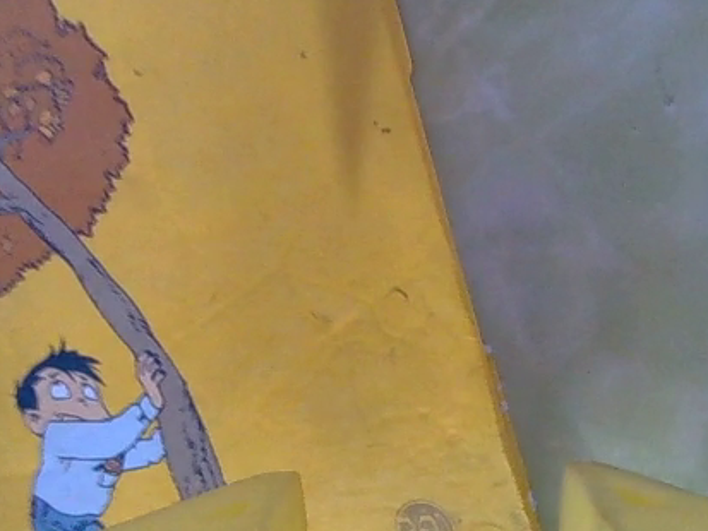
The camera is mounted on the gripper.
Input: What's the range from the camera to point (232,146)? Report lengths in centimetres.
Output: 12.1cm
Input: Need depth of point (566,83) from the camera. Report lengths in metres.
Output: 0.101m
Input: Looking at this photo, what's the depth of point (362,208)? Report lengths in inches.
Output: 4.5in
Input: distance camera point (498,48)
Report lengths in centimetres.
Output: 10.4cm
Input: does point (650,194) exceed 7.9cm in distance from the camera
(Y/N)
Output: Y
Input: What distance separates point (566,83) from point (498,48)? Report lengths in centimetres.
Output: 1.2cm
